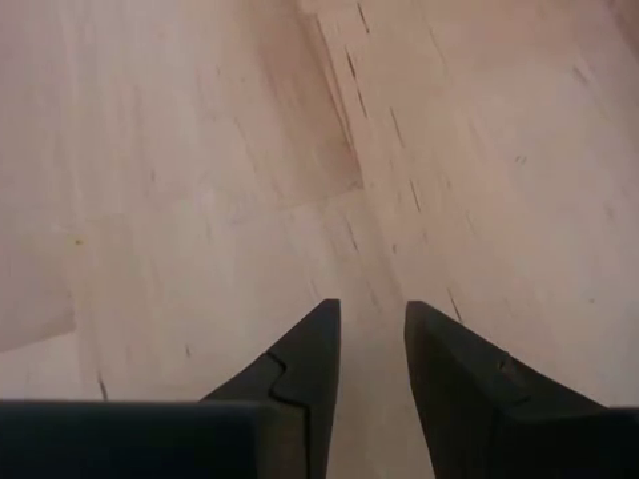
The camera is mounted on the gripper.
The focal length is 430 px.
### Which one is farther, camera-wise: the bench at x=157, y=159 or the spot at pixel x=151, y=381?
the bench at x=157, y=159

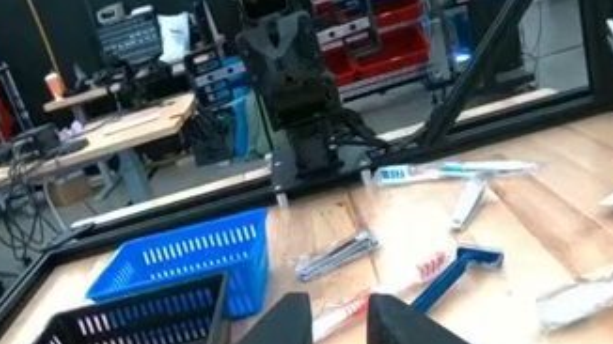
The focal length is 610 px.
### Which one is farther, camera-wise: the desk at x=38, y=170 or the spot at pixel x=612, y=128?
the desk at x=38, y=170

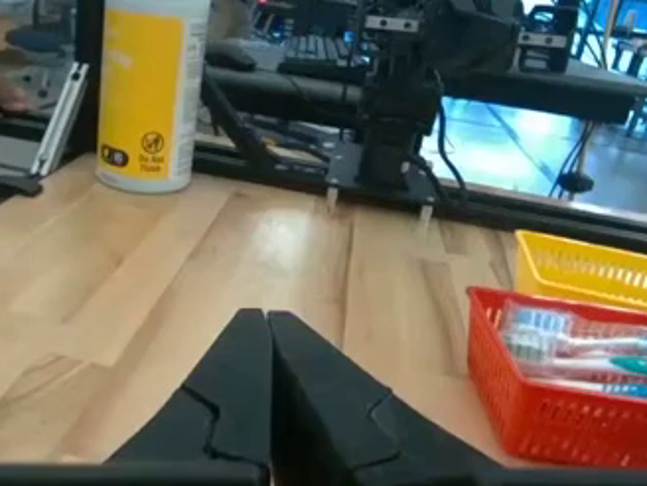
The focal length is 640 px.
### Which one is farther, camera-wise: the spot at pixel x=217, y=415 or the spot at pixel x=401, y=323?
the spot at pixel x=401, y=323

